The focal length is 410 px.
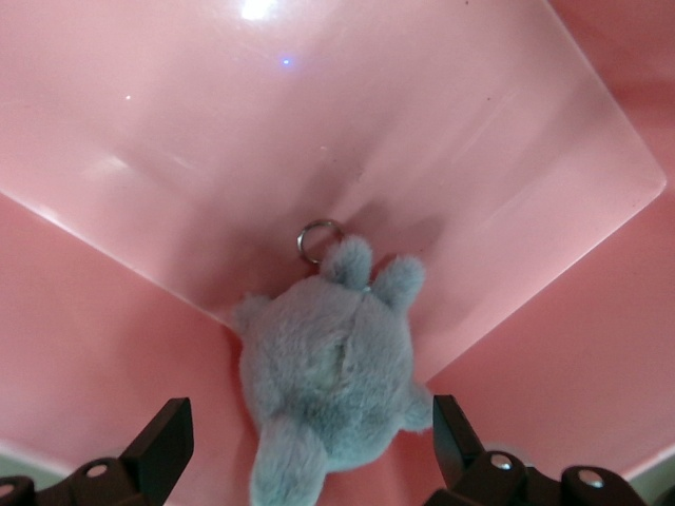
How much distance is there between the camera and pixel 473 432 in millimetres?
120

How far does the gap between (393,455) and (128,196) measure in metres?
0.212

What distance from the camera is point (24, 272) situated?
169mm

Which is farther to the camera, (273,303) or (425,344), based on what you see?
(425,344)

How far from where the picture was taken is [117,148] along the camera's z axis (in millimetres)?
179

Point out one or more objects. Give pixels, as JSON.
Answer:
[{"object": "metal key ring", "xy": [314, 239]}]

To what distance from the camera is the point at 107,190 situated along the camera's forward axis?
18.7 cm

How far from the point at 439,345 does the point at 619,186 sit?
0.132m

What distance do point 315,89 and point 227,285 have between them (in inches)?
4.34

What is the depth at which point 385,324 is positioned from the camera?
186 mm

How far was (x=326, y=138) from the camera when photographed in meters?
0.185

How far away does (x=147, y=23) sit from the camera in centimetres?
15.7

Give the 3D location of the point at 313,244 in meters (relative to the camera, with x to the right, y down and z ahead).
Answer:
(-0.013, -0.006, 0.212)

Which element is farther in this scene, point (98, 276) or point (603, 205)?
point (603, 205)

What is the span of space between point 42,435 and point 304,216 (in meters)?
0.133

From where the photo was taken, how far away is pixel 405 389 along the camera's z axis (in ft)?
0.622

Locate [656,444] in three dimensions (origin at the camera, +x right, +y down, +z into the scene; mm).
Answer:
(128, 76, 163)

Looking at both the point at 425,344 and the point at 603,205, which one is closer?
the point at 603,205
